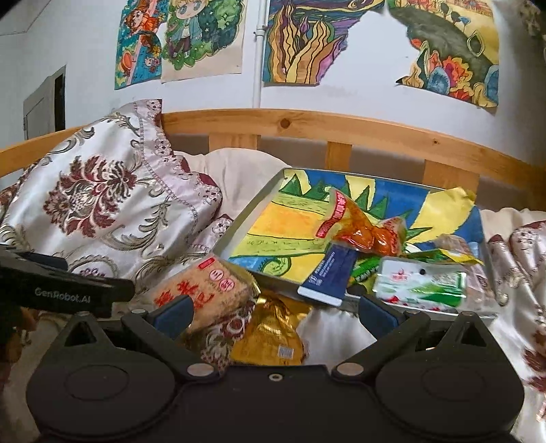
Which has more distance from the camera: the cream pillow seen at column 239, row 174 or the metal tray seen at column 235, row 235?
The farther one is the cream pillow.
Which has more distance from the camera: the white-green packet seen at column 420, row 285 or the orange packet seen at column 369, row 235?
The farther one is the orange packet.
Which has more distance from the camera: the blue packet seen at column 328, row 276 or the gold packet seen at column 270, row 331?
The farther one is the blue packet.
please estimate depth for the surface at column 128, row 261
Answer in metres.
I'd estimate 0.286 metres.
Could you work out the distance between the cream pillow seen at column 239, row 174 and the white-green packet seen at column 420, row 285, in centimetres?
Roughly 36.0 centimetres.
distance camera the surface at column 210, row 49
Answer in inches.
It's about 19.0 inches away.
